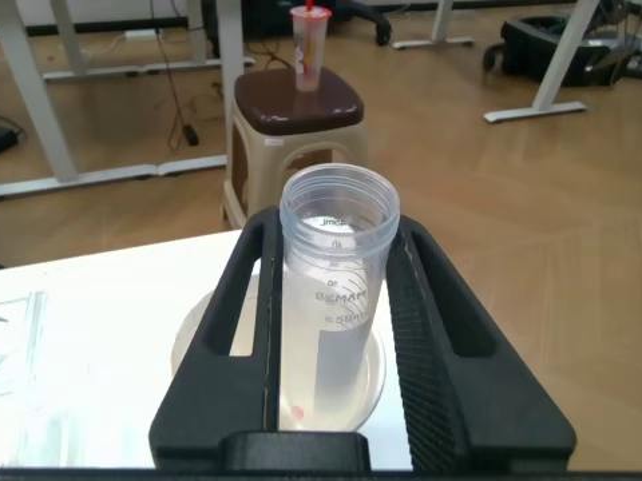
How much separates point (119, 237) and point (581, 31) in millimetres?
1948

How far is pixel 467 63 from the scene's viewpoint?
2.470 meters

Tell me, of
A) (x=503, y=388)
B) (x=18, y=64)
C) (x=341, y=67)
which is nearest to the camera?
(x=503, y=388)

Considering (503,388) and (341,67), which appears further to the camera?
(341,67)

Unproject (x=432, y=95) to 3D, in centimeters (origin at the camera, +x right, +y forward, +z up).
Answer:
(54.2, 214.8, 70.8)

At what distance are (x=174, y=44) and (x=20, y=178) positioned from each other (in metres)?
1.337

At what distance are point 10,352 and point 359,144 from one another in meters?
0.974

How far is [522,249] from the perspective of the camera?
1401mm

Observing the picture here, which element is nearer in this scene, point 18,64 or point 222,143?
point 18,64

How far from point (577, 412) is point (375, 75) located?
1.803 meters

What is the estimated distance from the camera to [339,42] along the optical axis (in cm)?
258.9

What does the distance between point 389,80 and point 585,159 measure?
974 mm

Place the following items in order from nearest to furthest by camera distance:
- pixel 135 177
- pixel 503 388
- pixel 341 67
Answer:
pixel 503 388 → pixel 135 177 → pixel 341 67

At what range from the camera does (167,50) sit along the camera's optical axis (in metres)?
2.399

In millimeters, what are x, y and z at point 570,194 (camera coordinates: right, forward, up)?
(919, 1640, 171)

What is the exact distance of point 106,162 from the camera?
1599 millimetres

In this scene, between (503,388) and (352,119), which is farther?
(352,119)

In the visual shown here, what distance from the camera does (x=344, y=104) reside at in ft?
3.369

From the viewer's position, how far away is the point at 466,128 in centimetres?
193.8

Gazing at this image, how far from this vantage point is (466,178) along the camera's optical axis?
166.5cm

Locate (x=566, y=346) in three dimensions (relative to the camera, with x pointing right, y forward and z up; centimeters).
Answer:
(63.6, 114.7, -27.6)

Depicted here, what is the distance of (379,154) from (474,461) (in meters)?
1.704

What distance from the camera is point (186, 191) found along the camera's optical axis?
150.1cm
